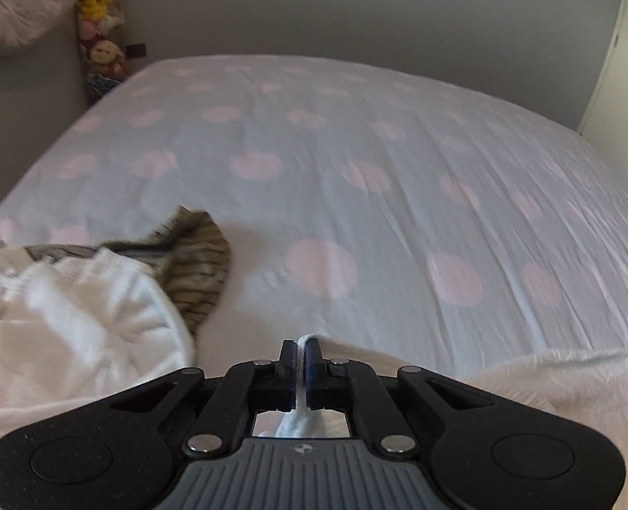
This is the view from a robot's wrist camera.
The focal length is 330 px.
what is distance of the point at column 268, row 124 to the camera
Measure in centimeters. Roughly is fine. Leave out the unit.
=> 48
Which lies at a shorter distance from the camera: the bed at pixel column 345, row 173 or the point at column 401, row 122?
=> bed at pixel column 345, row 173
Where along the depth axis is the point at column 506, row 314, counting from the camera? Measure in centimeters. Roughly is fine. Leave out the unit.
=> 29
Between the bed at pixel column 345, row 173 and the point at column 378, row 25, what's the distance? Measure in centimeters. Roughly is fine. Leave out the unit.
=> 149
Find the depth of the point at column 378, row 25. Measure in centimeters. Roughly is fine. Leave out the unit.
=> 138
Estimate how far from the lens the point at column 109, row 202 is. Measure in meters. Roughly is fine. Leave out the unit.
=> 0.34
